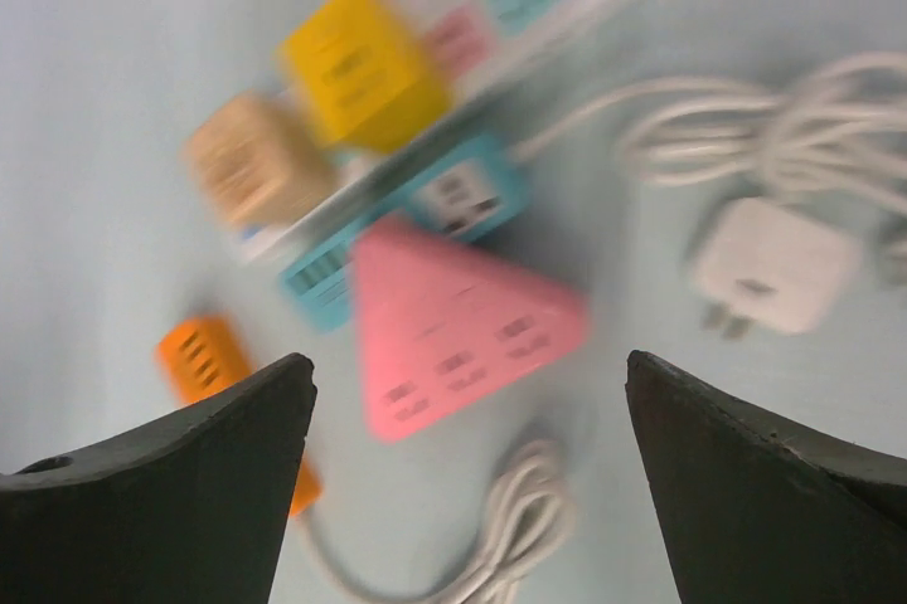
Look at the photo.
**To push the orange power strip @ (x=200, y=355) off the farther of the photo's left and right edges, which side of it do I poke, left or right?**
Left

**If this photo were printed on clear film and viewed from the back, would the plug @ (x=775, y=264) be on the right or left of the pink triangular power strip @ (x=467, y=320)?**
Left

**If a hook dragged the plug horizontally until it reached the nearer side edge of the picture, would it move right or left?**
Right

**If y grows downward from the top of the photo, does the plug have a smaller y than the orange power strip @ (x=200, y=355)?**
Yes

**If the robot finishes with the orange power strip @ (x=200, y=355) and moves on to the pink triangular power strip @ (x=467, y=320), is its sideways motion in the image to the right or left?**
Right

